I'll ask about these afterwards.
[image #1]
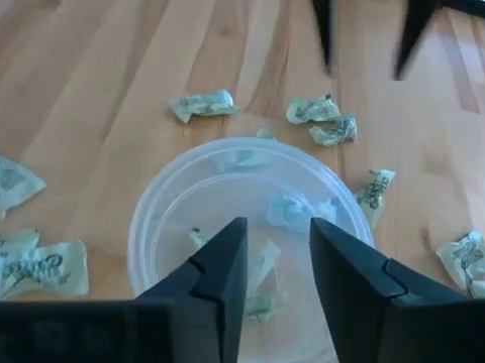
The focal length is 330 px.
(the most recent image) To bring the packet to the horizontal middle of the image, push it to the right.
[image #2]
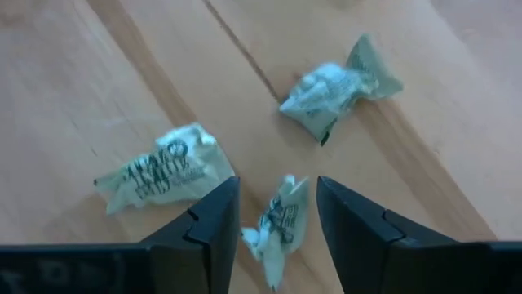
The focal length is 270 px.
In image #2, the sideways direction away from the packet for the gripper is right.
